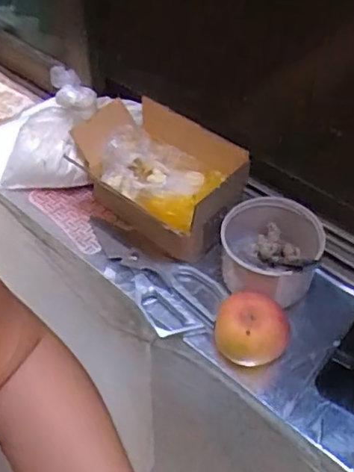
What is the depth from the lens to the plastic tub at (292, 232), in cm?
63.1
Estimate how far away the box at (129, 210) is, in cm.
70.7
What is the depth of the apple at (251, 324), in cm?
58.1
